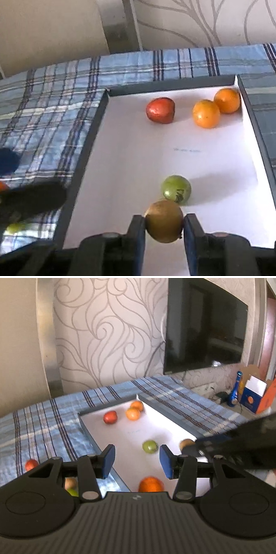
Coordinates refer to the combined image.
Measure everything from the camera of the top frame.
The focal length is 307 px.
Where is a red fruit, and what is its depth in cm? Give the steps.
Position in the image: (160, 110)
Edge pixels: (145, 110), (175, 110)
Size in the image = 175 − 145 = 30 px
Real size ≈ 3.5 cm
Distance = focal length × real size / size in the image = 307 × 3.5 / 30 = 35.8 cm
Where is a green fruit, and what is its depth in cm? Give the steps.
Position in the image: (176, 188)
Edge pixels: (162, 182), (190, 195)
Size in the image = √((190 − 162)² + (195 − 182)²) = 31 px
Real size ≈ 2.7 cm
Distance = focal length × real size / size in the image = 307 × 2.7 / 31 = 26.7 cm
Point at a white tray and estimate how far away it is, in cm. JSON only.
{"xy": [124, 158], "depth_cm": 33.9}
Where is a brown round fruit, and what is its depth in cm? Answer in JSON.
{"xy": [163, 220], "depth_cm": 12.9}
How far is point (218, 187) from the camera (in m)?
0.29
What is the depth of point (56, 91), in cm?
48.7
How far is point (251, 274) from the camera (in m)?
0.07
